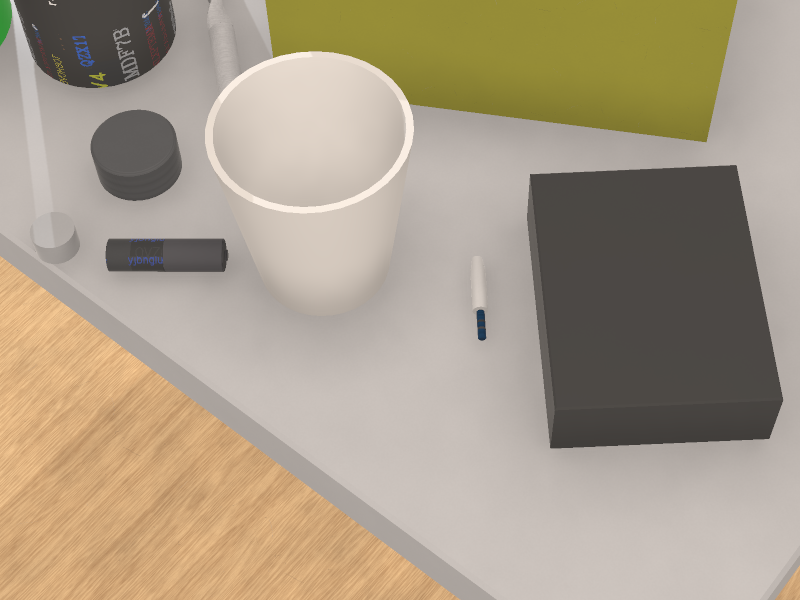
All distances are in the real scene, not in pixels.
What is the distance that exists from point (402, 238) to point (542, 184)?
0.068 meters

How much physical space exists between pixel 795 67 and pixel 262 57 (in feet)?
0.823

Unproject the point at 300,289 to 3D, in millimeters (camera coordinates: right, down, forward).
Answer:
(-41, -4, 635)

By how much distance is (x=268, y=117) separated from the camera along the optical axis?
634 millimetres

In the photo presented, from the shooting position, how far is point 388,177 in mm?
584

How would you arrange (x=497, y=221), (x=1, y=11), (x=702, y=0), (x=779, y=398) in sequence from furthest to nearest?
1. (x=1, y=11)
2. (x=497, y=221)
3. (x=702, y=0)
4. (x=779, y=398)

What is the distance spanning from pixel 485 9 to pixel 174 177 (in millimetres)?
157

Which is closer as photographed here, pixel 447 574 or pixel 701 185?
pixel 447 574

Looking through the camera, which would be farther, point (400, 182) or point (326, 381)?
point (326, 381)

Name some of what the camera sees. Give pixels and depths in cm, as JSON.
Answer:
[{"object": "cylinder", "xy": [136, 155], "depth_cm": 68.1}, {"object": "plug", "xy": [479, 294], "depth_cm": 65.2}]

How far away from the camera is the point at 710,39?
2.128ft

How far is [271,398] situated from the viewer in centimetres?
63.5

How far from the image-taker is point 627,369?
60.0 cm

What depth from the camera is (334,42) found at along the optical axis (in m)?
0.694

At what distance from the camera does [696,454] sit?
616 mm

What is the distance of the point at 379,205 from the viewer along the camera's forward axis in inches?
23.33

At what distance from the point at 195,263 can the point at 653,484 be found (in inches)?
8.37

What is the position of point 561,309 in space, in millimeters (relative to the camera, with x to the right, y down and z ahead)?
(64, 4, 616)
